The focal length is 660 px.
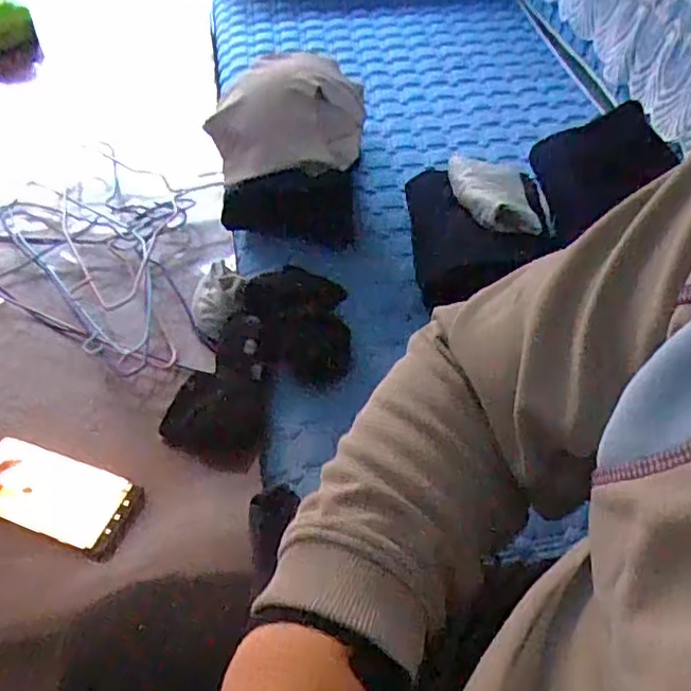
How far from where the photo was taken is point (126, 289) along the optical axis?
790 millimetres

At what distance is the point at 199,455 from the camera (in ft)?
2.140

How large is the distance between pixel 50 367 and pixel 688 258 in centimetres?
70.4

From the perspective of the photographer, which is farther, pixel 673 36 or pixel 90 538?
pixel 673 36

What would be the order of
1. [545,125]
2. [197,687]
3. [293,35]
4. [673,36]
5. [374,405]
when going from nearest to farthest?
[374,405], [197,687], [673,36], [545,125], [293,35]

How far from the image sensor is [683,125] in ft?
2.920

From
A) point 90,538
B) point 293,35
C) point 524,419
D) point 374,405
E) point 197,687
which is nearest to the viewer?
point 524,419

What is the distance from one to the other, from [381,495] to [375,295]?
48.5 cm

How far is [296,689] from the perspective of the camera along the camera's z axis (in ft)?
0.786

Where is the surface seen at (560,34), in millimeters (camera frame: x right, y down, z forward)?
(393, -569, 1201)

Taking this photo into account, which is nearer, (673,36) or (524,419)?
(524,419)

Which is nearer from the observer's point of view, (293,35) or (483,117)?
(483,117)

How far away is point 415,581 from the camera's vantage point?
0.910ft

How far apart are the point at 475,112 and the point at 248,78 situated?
0.422m

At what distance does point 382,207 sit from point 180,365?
34.0 centimetres

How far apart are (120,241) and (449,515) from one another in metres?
0.675

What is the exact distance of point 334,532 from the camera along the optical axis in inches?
11.12

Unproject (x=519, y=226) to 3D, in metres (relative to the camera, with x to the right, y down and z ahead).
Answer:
(0.191, -0.131, 0.719)

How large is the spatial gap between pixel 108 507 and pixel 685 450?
54.1 centimetres

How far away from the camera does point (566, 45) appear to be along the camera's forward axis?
117.5 centimetres

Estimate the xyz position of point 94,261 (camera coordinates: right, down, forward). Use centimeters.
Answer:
(-31.6, -10.6, 82.6)

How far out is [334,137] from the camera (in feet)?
2.549

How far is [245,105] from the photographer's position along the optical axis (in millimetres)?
813
